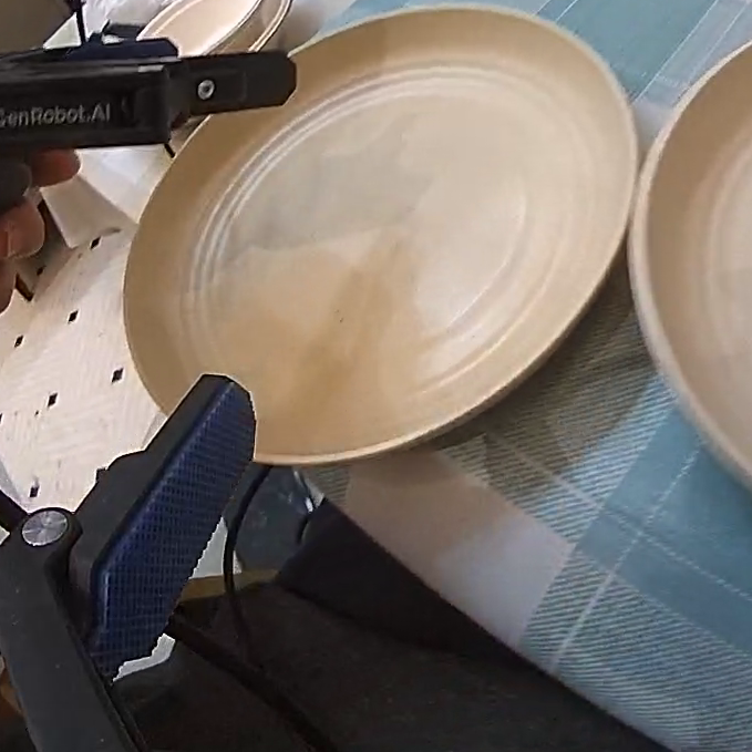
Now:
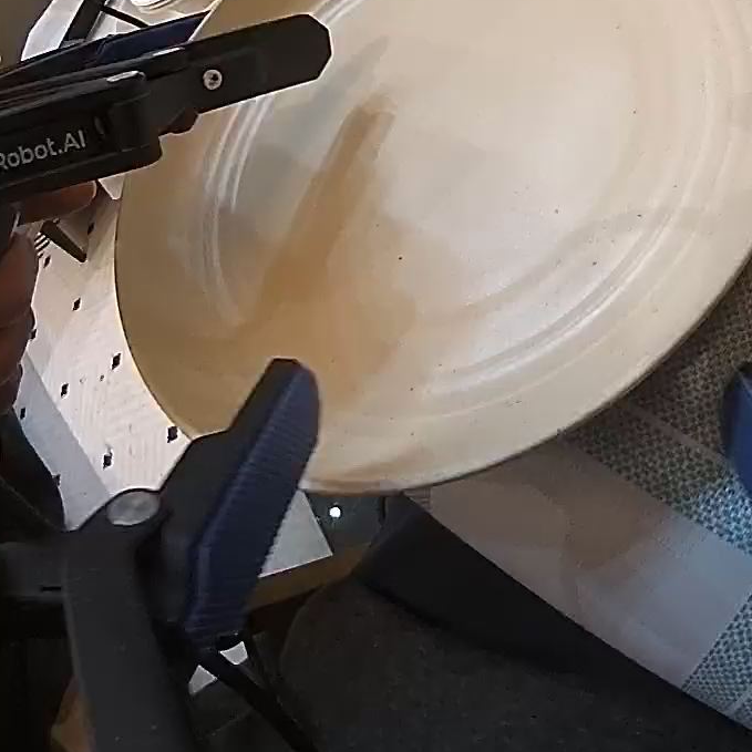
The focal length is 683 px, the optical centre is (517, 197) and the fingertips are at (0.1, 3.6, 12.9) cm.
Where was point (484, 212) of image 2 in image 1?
[401, 290]
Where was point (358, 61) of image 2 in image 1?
[319, 168]
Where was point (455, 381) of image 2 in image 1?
[353, 397]
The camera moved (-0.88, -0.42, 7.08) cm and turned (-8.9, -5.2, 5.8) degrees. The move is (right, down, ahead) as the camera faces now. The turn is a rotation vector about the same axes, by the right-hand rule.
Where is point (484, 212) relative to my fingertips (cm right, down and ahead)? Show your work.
Match in image 1: (401, 290)
Lens distortion: too large to triangulate
Estimated depth: about 17.9 cm
Right of the camera = (x - centre x) * depth / focal length = (484 - 517) * 17.9 / 683 = -0.9 cm
Down from the camera = (y - centre y) * depth / focal length = (212 - 197) * 17.9 / 683 = 0.4 cm
Offset = (right, down, depth) - fingertips = (-0.9, 0.4, 17.9) - (0.1, 3.6, 12.9) = (-1.0, -3.2, 5.0) cm
Between the fingers? no
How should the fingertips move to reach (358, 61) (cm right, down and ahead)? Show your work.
Match in image 1: (319, 168)
Lens distortion: too large to triangulate
Estimated depth: about 22.8 cm
Right of the camera: about -5.5 cm
Down from the camera: about -4.7 cm
Offset = (right, down, depth) - fingertips = (-5.5, -4.7, 22.8) - (0.1, 3.6, 12.9) = (-5.6, -8.3, 9.9) cm
Between the fingers? no
